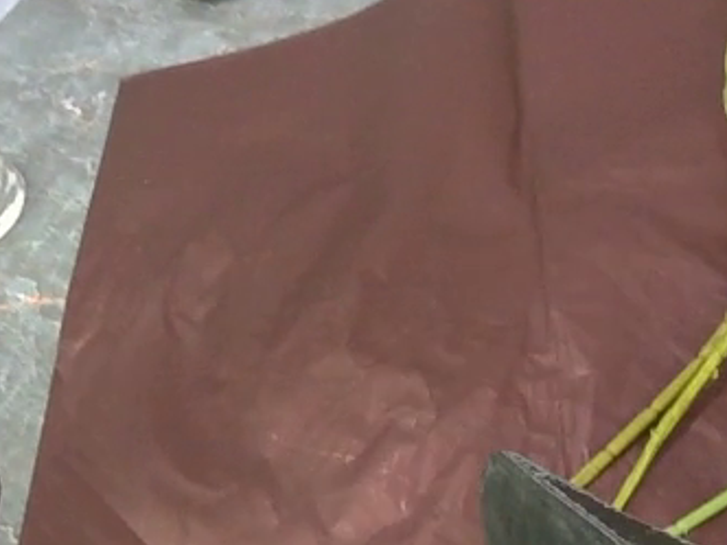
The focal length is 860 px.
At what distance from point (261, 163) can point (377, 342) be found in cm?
13.9

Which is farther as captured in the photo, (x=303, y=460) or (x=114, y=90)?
(x=114, y=90)

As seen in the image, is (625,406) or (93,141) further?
(93,141)

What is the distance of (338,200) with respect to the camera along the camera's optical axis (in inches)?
18.50

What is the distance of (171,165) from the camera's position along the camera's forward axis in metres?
0.516

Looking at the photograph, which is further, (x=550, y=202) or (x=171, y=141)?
(x=171, y=141)

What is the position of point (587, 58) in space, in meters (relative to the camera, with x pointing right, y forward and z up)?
(0.113, 0.469, 0.109)

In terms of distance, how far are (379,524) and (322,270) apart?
0.451ft

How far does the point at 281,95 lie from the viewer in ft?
1.698

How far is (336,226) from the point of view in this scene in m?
0.463

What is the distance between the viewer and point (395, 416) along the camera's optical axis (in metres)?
0.402

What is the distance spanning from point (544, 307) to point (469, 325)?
0.034 meters

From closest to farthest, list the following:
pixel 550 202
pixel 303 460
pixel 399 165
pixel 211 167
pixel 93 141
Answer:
pixel 303 460 → pixel 550 202 → pixel 399 165 → pixel 211 167 → pixel 93 141

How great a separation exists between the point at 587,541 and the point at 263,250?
1.226 feet

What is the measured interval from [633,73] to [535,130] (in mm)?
54

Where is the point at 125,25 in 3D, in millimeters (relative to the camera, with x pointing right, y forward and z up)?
(-164, 591, 171)

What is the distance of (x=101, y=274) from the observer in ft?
1.609

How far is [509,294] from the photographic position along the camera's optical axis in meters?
0.417

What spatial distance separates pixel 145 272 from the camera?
483 mm

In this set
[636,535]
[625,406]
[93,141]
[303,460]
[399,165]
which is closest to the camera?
[636,535]

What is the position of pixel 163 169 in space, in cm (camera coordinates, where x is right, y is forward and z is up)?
(-12.2, 51.6, 6.2)

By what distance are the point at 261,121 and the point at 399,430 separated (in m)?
0.212

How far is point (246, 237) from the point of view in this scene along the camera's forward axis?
1.559ft
